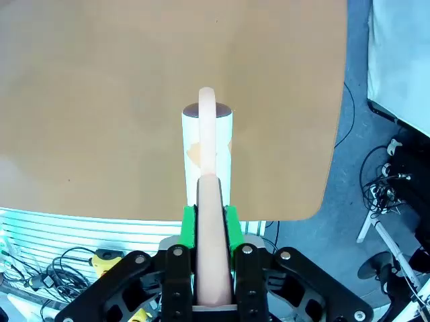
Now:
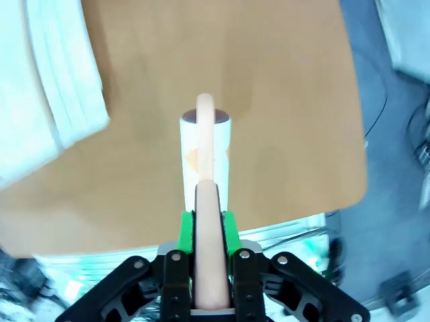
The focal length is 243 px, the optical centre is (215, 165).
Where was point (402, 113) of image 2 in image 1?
[361, 147]
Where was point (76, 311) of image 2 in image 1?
on the gripper
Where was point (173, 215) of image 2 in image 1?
[114, 185]
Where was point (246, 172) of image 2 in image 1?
hidden
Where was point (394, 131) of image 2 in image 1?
[349, 162]
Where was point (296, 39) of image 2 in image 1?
[299, 35]
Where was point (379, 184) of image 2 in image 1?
[321, 207]
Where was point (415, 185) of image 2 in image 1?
[356, 218]
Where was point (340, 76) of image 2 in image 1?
[330, 85]
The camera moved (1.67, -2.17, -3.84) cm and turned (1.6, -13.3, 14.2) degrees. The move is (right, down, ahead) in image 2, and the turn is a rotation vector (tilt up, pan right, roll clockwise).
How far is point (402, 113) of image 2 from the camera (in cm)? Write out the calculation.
Match in image 1: (361, 147)
Lens distortion: too large to triangulate
Depth ≈ 107.1 cm
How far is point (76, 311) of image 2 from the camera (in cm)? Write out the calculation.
Match in image 1: it moves with the camera, so can't triangulate
Depth ≈ 7.9 cm
